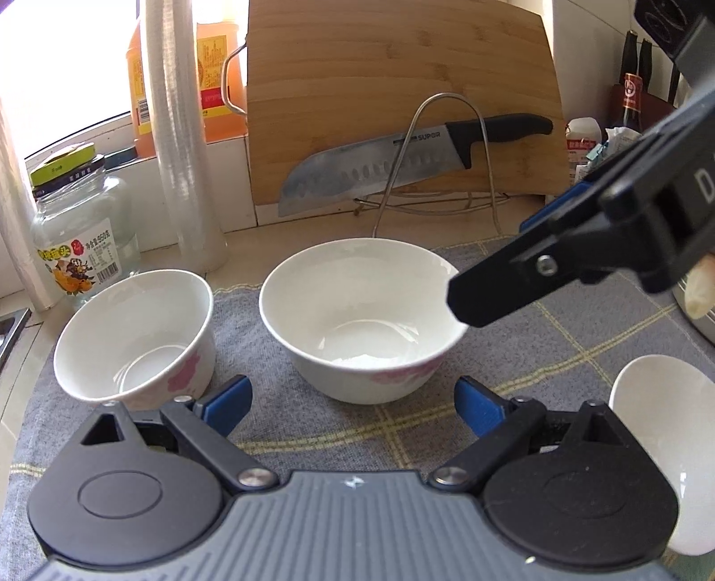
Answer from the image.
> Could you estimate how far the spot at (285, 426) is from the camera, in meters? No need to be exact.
0.16 m
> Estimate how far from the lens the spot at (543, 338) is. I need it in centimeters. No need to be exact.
21 cm
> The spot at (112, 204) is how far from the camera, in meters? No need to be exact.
0.23 m
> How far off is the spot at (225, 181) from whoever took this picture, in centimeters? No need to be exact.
32 cm
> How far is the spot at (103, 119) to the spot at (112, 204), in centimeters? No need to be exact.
26 cm
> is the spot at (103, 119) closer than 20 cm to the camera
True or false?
False
